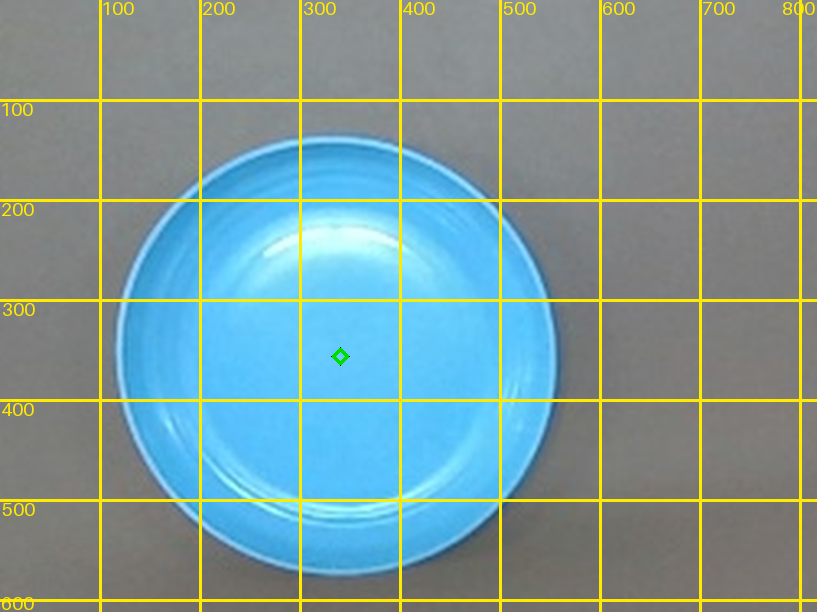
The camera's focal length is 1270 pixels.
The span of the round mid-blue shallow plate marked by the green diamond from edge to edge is 20 centimeters.
